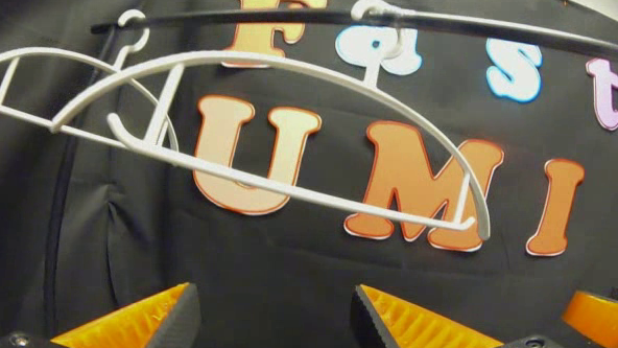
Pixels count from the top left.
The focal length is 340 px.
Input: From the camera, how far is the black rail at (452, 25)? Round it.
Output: roughly 24 cm
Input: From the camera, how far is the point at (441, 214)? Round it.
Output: roughly 71 cm
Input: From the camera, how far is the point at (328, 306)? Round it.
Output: roughly 73 cm
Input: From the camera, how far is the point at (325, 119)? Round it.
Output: roughly 77 cm
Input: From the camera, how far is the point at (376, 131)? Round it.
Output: roughly 75 cm
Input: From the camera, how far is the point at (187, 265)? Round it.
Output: roughly 78 cm
